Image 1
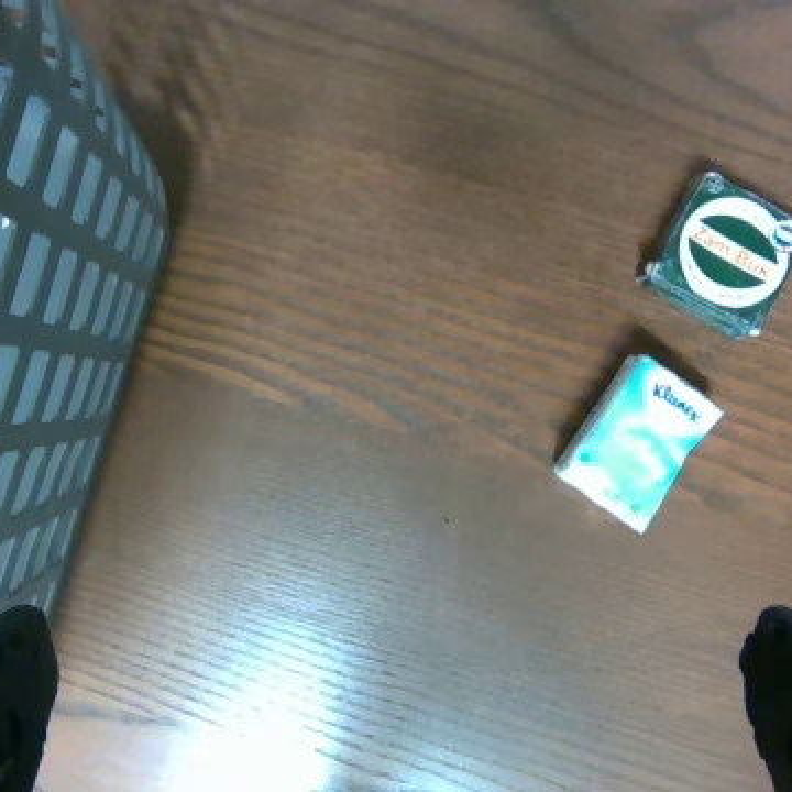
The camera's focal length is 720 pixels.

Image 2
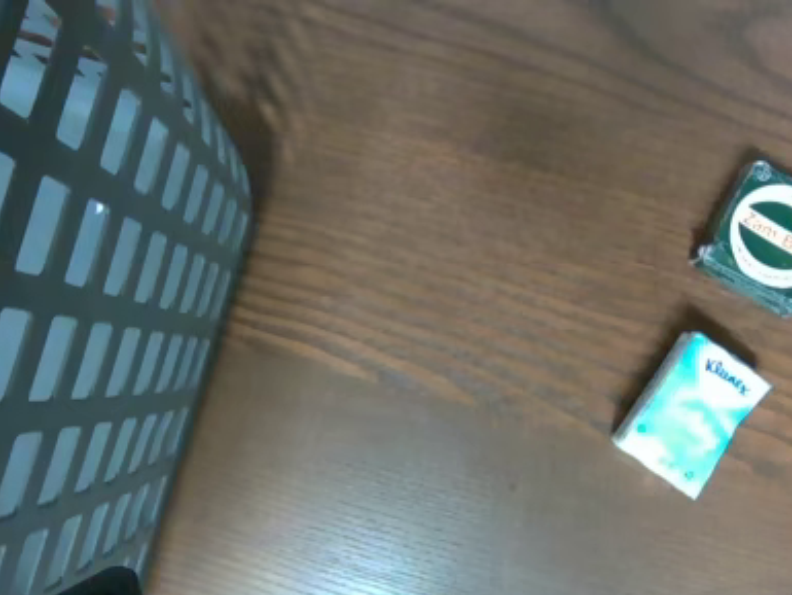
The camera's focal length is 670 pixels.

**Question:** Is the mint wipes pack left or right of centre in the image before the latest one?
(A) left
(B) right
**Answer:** B

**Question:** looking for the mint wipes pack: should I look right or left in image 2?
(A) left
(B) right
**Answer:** B

